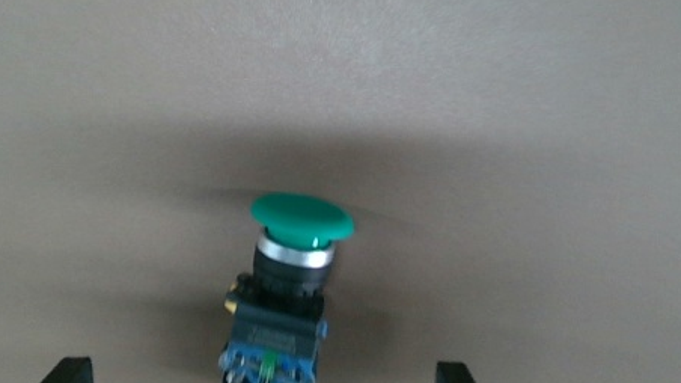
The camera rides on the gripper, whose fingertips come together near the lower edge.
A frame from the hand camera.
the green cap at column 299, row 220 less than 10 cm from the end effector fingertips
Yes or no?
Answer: yes
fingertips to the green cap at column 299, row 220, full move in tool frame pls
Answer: right 0.8 cm; up 3.4 cm; forward 4.9 cm
